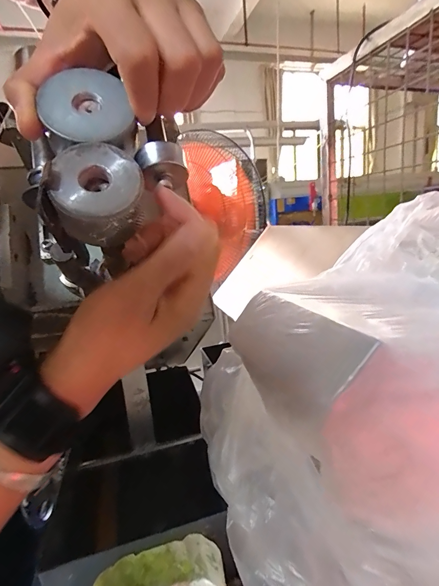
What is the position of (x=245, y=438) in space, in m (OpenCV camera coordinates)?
(0.018, 0.104, 0.231)

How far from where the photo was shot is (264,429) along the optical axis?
229 mm

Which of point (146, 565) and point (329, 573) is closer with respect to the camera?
point (329, 573)

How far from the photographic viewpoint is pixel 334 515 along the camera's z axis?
18.3 cm

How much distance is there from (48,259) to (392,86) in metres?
0.855

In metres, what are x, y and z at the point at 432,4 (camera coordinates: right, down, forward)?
(0.304, -0.412, 0.462)

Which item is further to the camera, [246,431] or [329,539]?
[246,431]

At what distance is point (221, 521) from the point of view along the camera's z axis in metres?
0.271

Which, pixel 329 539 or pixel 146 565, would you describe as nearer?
pixel 329 539

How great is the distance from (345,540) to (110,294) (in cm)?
18.4

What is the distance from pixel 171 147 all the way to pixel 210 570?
31.4cm

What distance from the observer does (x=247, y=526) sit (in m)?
0.196

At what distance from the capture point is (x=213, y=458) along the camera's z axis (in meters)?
0.256

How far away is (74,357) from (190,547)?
192 mm

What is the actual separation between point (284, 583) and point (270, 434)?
78mm

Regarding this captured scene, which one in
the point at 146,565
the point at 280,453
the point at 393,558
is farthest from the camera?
the point at 146,565

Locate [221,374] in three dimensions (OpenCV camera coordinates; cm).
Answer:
(0.2, 7.9, 31.3)

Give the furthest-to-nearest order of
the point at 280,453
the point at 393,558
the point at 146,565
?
the point at 146,565 → the point at 280,453 → the point at 393,558

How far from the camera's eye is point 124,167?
0.550 feet

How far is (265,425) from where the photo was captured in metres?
0.231

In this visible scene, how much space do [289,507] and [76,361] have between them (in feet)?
0.496

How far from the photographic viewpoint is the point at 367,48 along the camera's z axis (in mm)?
597

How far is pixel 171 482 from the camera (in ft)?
1.720
